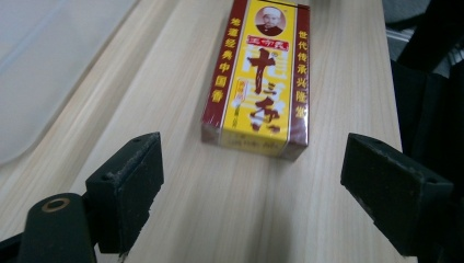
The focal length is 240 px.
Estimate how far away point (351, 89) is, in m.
0.18
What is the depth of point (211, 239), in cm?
12.2
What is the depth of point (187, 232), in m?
0.12
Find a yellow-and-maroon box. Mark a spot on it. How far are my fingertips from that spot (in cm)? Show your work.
Where the fingertips would meet: pixel (252, 147), depth ≈ 11.4 cm
Yellow-and-maroon box: pixel (255, 121), depth ≈ 12.9 cm
Forward = object depth - fingertip depth = 12.9 - 11.4 = 1.5 cm
Right of the fingertips ≈ 0.3 cm
Down from the fingertips ≈ -1.3 cm
Total distance = sqrt(forward^2 + right^2 + down^2) = sqrt(1.5^2 + 0.3^2 + (-1.3)^2) = 2.0 cm
